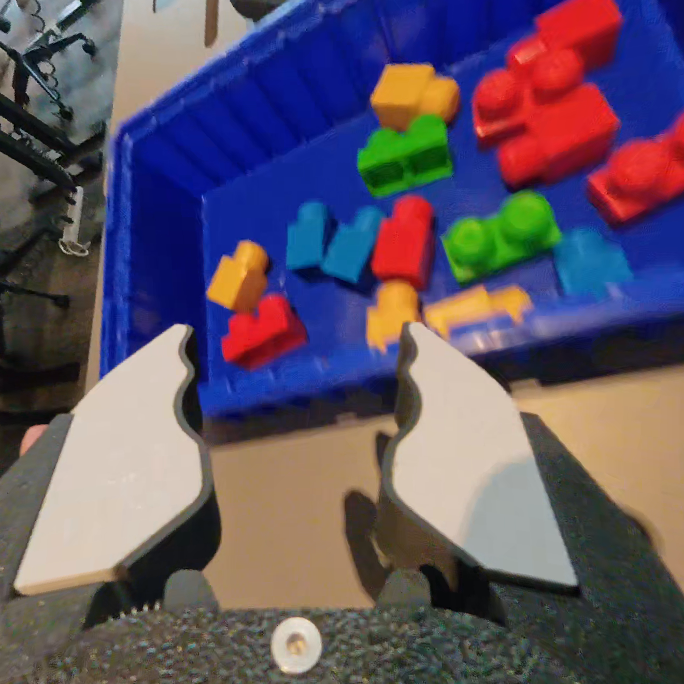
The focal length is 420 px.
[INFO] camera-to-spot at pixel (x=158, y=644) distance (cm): 4.5
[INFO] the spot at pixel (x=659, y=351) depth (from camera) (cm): 25.4
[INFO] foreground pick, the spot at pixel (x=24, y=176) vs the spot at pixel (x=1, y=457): spot at pixel (x=1, y=457)
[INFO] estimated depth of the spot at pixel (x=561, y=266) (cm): 25.1
